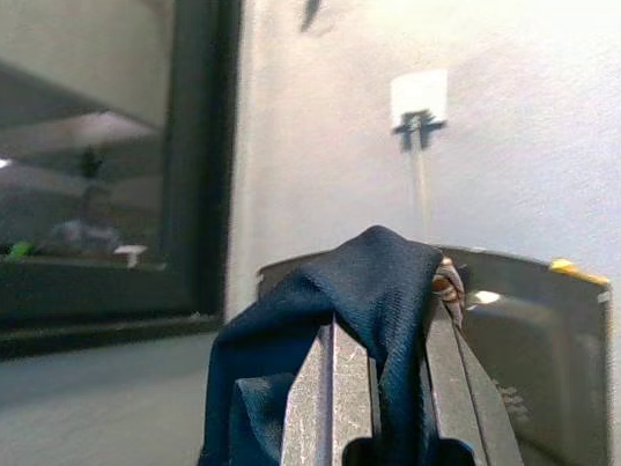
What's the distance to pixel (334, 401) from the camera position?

71 mm.

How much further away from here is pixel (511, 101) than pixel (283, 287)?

436 mm.

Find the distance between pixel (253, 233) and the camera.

742 mm.

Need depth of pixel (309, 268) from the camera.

105 mm.

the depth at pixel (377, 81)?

656 mm.

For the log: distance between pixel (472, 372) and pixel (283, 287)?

45 mm.

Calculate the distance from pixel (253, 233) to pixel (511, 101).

413 mm.

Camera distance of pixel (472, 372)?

79 mm.

